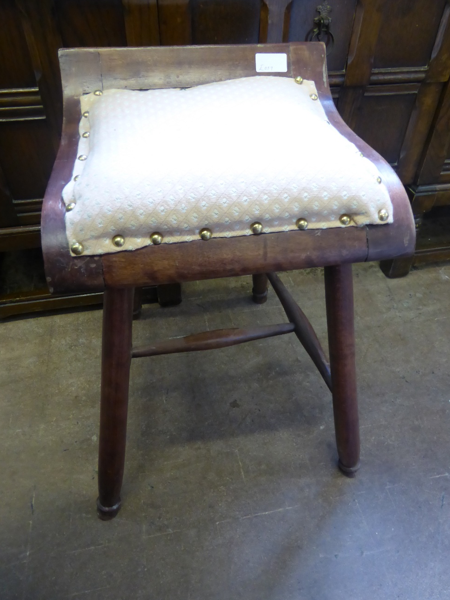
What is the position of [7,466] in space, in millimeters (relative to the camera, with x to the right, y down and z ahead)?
(-393, 302, 805)

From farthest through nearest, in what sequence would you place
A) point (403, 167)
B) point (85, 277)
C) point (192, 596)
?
1. point (403, 167)
2. point (192, 596)
3. point (85, 277)

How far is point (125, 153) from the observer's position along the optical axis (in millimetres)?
482

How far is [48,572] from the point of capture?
2.23ft

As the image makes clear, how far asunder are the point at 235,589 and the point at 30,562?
1.05ft

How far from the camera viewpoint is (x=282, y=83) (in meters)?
0.62

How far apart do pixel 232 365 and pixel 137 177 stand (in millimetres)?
607

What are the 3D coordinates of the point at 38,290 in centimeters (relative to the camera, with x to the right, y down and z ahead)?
(-44, -2, 106)

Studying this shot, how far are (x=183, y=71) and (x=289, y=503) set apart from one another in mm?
710

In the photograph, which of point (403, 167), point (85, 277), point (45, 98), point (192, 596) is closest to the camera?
point (85, 277)

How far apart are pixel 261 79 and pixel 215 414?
604 mm

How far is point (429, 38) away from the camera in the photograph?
873 millimetres

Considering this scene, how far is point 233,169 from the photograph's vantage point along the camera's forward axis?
1.53 feet

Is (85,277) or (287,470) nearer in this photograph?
(85,277)

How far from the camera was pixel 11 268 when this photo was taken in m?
1.20

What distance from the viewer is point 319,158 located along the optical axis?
481 mm

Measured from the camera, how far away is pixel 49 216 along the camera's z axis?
451 mm

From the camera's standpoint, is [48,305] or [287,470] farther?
[48,305]

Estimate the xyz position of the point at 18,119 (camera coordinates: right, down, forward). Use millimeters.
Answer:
(-380, -332, 822)

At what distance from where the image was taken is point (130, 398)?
92 cm

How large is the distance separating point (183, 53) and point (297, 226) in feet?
1.14

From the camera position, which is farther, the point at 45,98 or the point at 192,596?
the point at 45,98

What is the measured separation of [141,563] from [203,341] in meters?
0.36
